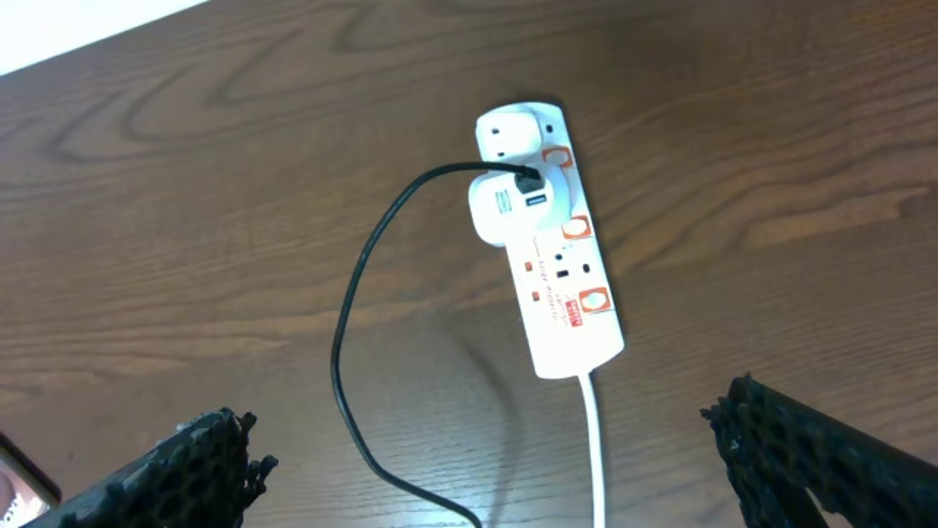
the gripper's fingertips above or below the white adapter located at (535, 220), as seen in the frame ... below
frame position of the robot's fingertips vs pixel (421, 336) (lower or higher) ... lower
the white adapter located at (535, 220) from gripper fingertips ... 9 inches
